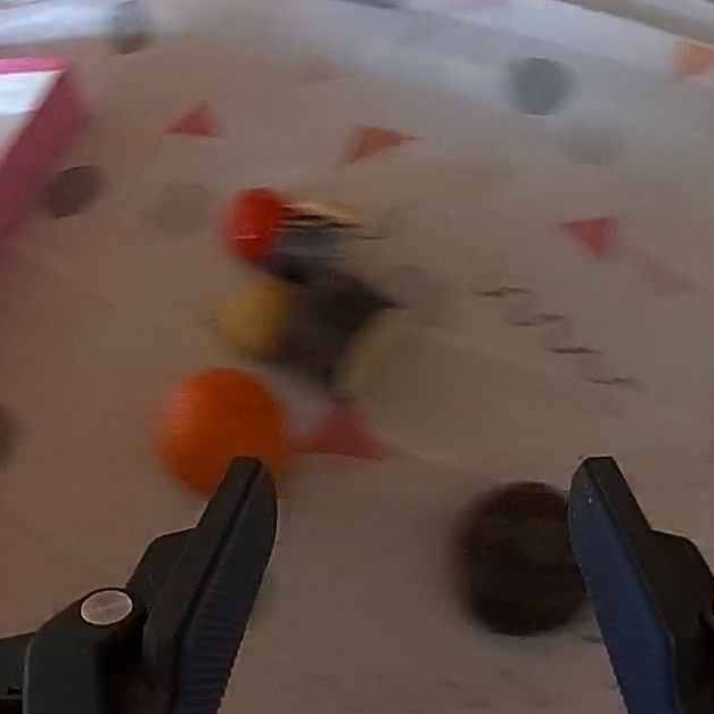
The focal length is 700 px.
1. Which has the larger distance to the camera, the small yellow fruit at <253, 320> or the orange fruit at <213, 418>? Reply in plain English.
The small yellow fruit, I'd say.
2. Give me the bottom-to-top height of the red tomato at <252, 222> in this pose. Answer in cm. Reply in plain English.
It stands 2.1 centimeters high.
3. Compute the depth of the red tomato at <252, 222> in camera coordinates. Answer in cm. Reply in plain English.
Approximately 24.7 centimeters.
